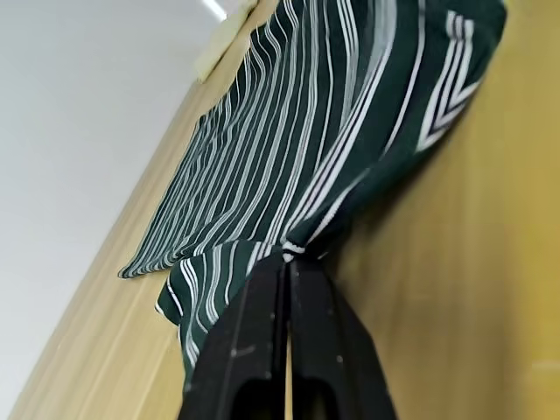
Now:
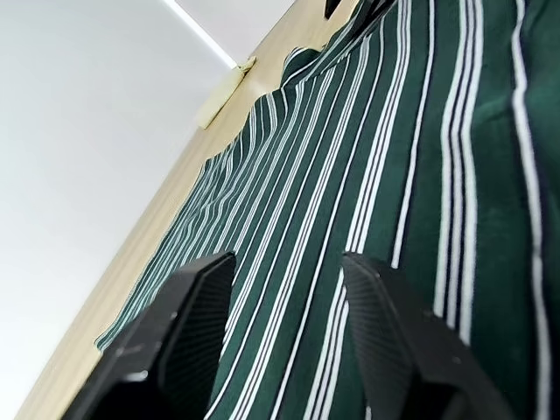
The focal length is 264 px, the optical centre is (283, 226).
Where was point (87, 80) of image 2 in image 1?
[76, 20]
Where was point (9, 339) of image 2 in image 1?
[11, 313]
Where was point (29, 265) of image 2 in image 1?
[27, 231]
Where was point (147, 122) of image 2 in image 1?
[145, 72]
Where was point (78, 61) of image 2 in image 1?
out of view
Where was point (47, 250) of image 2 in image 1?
[46, 214]
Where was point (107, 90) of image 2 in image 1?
[99, 32]
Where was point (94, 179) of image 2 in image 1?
[92, 135]
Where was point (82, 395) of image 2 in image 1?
on the gripper
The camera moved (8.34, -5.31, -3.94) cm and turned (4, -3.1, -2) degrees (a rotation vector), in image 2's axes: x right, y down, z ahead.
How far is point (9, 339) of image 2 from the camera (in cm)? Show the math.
Match in image 1: (11, 313)
Lens distortion: too large to triangulate
Estimated depth ≈ 50.9 cm
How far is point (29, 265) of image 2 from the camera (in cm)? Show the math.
Match in image 1: (27, 231)
Lens distortion: small
Without the rotation = (27, 231) rotated by (-4, 3.1, 2) degrees = (52, 240)
Parallax in y = 240 - 265 = -25 px
Pixels from centre = 240 - 226 = 14 px
Depth = (focal length · move down - pixels from centre · move ahead) / parallax = (264 · (-5.31) - 14 · (-3.94)) / (-25) = (-1401.84 - (-55.16)) / (-25) = -1346.68 / (-25) = 53.9 cm
